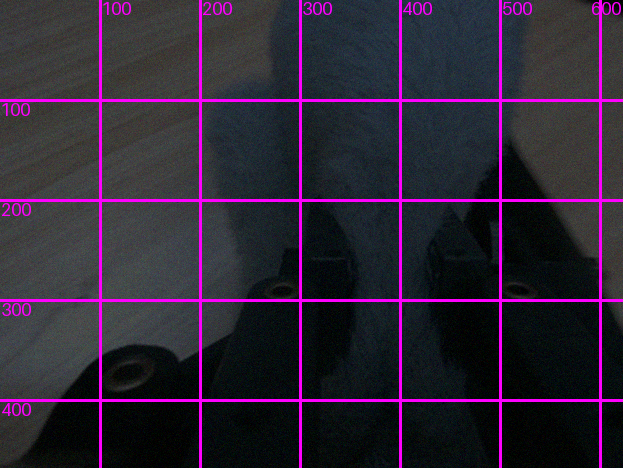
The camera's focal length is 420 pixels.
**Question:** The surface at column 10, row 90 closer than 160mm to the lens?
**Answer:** No.

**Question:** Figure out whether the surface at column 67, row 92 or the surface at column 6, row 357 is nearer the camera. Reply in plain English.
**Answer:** The surface at column 6, row 357, it seems.

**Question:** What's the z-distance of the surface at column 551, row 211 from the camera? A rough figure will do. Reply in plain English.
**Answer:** Looks like 192mm.

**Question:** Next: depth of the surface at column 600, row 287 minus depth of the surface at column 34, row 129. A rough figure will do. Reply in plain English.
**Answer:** -36mm, approximately.

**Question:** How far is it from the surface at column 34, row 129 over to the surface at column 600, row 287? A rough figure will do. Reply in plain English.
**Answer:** Close to 274mm.

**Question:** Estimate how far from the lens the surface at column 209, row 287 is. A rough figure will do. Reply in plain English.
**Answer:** Close to 184mm.

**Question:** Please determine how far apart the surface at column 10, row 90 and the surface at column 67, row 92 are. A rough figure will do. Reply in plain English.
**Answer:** Just about 26mm.

